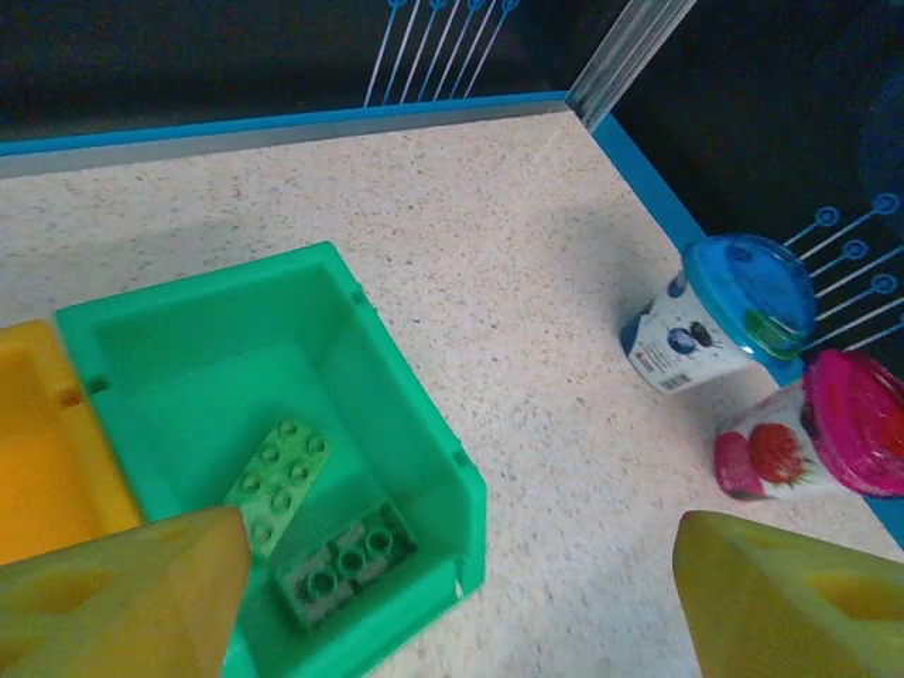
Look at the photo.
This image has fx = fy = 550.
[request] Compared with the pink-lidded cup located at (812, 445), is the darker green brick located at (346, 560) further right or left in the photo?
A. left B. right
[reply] A.
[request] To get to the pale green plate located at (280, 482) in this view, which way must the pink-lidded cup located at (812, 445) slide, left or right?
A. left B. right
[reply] A.
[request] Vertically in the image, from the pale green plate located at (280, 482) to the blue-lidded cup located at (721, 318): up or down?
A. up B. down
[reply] A.
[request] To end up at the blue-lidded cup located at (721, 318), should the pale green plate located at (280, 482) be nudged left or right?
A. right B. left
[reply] A.
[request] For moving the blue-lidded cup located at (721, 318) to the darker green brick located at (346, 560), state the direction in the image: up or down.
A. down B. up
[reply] A.
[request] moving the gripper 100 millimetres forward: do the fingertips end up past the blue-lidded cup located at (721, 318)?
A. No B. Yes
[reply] A.
